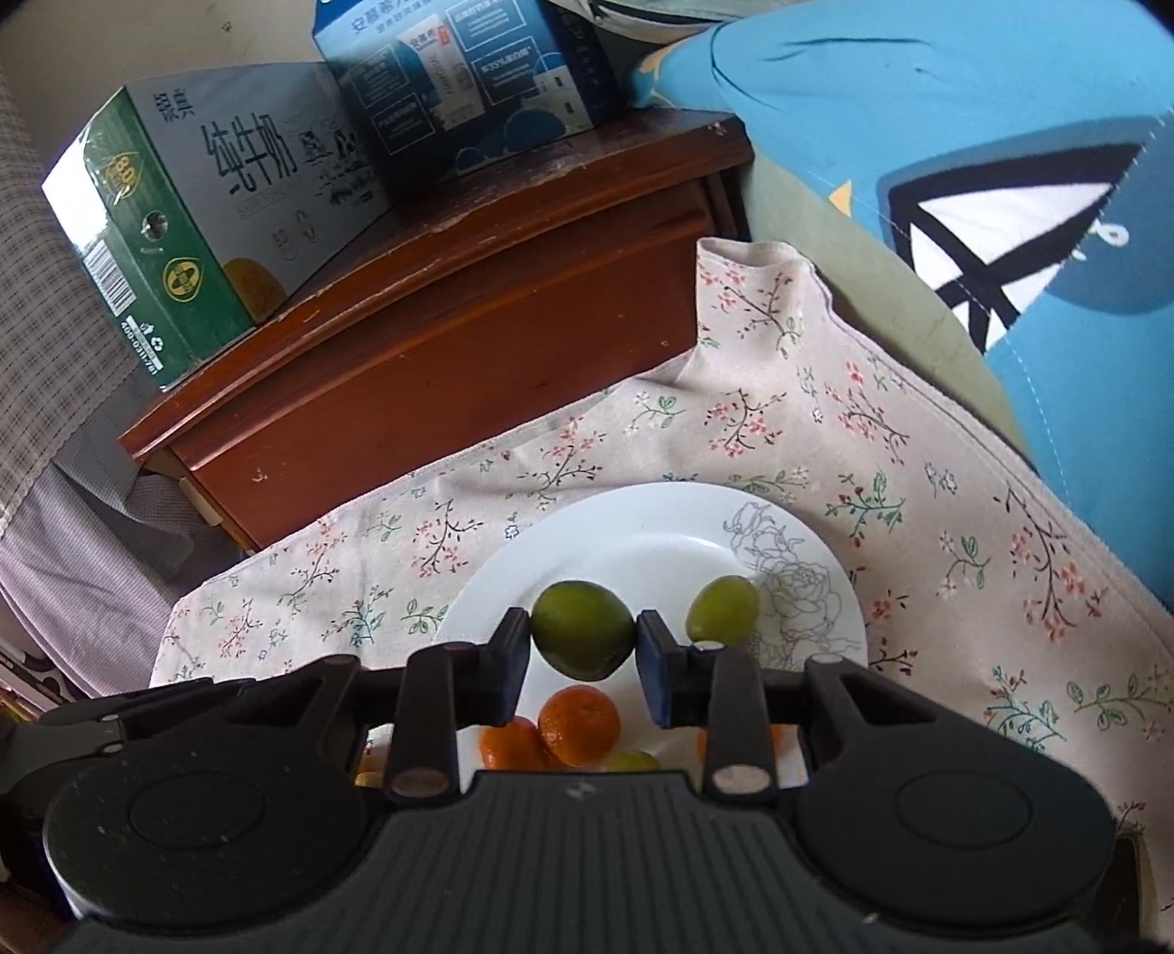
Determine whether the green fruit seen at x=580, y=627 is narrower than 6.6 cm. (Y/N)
Y
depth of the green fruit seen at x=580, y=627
13.4 cm
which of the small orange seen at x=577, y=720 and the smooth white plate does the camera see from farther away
The smooth white plate
